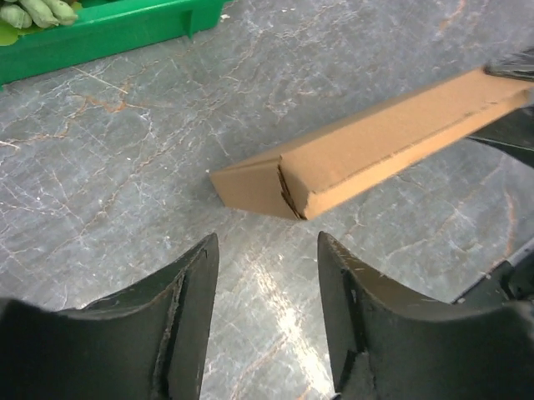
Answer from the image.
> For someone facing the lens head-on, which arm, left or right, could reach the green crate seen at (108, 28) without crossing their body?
right
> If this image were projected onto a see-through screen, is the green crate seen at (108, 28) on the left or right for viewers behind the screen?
right
